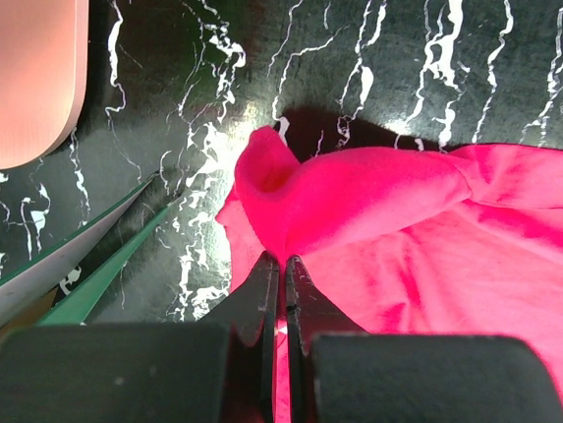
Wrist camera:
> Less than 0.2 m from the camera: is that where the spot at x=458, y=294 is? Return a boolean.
False
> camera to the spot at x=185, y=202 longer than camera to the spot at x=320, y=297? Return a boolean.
True
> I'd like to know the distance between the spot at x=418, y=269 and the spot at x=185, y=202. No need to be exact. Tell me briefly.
About 0.21 m apart.
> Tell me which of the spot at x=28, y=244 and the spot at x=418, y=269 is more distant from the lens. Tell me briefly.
the spot at x=28, y=244
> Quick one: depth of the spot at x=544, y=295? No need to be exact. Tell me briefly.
Close to 0.31 m.
